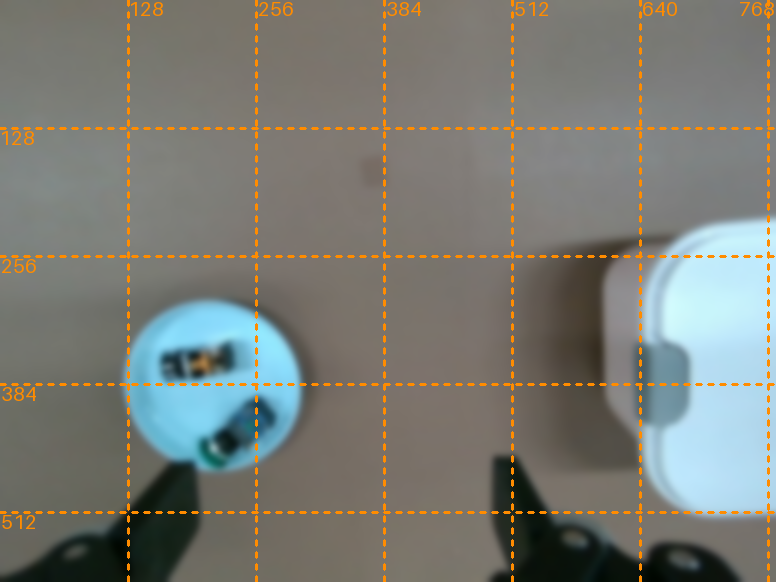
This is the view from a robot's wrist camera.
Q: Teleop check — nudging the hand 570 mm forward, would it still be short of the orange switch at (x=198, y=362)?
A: no
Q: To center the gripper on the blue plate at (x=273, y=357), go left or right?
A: left
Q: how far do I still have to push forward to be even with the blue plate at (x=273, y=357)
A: 365 mm forward.
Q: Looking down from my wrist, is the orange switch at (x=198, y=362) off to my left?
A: yes
